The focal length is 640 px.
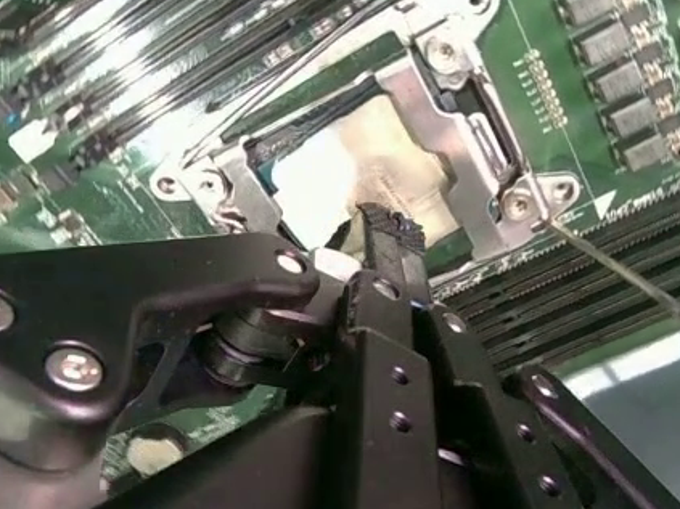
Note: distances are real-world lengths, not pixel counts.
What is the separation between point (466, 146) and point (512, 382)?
6.3 centimetres

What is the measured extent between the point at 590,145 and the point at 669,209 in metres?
0.030

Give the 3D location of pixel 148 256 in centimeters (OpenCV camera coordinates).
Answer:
(-2.8, 0.0, 9.3)

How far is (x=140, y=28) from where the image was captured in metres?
0.157

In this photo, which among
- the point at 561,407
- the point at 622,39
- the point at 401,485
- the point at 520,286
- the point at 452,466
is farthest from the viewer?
the point at 520,286

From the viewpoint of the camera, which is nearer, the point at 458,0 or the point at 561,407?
the point at 561,407

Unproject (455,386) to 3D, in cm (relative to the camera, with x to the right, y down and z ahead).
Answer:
(1.9, 2.1, 10.3)

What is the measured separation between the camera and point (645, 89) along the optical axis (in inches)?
6.40

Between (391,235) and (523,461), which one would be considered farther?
(391,235)

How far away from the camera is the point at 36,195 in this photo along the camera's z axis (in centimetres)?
18.1

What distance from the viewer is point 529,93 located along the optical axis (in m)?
0.164

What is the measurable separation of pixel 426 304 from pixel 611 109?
7.5 centimetres

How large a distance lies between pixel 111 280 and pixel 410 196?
10.1 cm

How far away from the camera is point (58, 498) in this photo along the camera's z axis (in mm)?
64

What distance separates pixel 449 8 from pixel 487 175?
0.134 ft

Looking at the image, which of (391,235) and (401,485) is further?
(391,235)

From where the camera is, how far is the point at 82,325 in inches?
2.91

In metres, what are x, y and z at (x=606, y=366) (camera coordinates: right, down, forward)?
(0.086, 0.036, 0.204)

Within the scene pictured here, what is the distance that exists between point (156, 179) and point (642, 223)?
13.6 centimetres

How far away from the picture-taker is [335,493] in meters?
0.068

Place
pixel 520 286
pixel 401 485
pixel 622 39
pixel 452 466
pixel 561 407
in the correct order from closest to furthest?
pixel 401 485 < pixel 452 466 < pixel 561 407 < pixel 622 39 < pixel 520 286

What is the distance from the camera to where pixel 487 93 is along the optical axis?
15.9 cm

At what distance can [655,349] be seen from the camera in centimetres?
20.0
